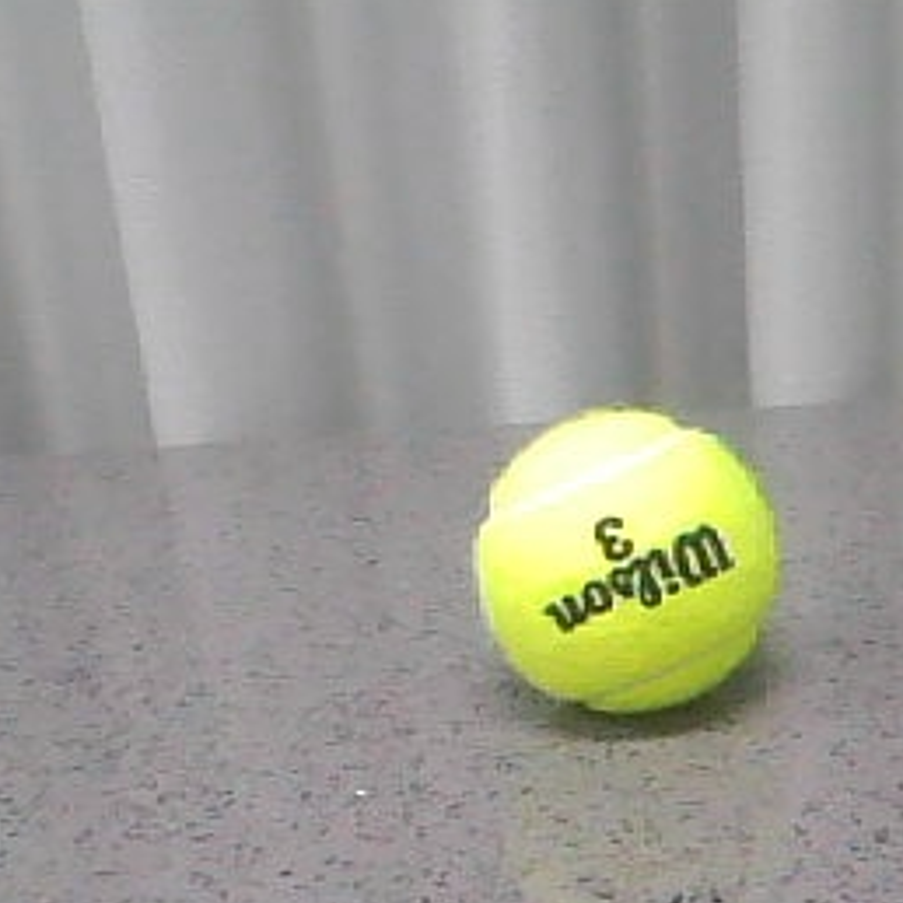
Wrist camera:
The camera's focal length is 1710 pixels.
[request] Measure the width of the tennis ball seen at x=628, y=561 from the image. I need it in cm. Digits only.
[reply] 6.4
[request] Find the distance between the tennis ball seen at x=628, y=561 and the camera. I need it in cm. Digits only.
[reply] 35.5
